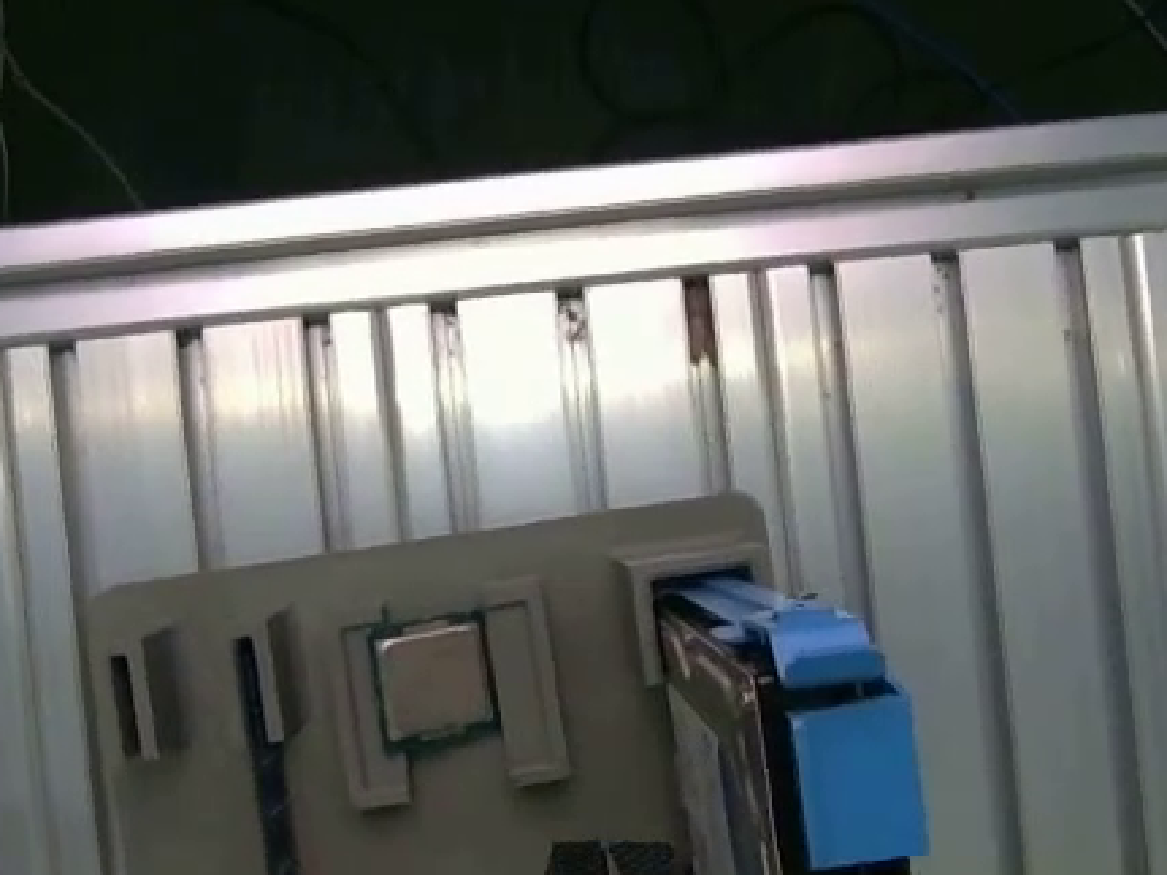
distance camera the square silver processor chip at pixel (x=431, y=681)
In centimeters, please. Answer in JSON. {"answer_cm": 31.6}
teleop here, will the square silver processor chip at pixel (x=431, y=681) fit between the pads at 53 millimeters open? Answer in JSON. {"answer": true}
